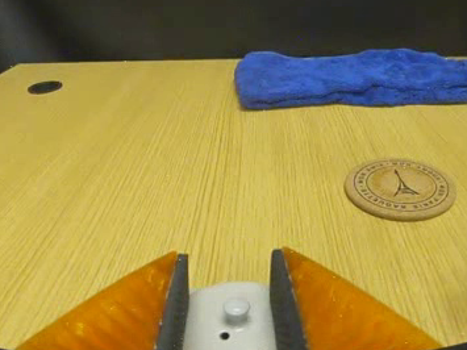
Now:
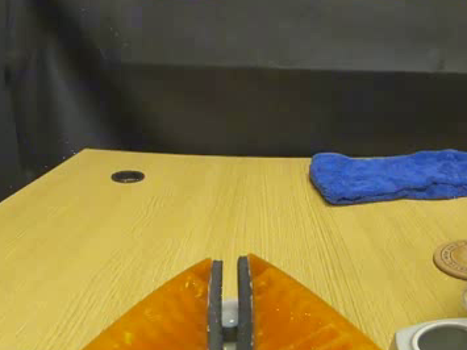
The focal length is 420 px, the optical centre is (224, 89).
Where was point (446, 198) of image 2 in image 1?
[388, 104]
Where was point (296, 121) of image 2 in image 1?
[231, 19]
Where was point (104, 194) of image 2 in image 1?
[17, 107]
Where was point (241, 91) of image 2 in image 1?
out of view
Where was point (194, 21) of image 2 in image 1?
out of view
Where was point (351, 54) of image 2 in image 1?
out of view
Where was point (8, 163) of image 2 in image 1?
out of view
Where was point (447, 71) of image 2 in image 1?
out of view
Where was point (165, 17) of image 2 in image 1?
out of view
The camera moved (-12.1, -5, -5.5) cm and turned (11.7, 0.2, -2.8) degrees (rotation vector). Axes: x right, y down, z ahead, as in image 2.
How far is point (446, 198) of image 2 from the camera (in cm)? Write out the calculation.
Same point in image 1: (388, 104)
Lens distortion: too large to triangulate
Depth by eye ≈ 51.5 cm
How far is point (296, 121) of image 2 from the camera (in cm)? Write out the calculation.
Same point in image 1: (231, 19)
Lens distortion: too large to triangulate
Depth by eye ≈ 74.7 cm
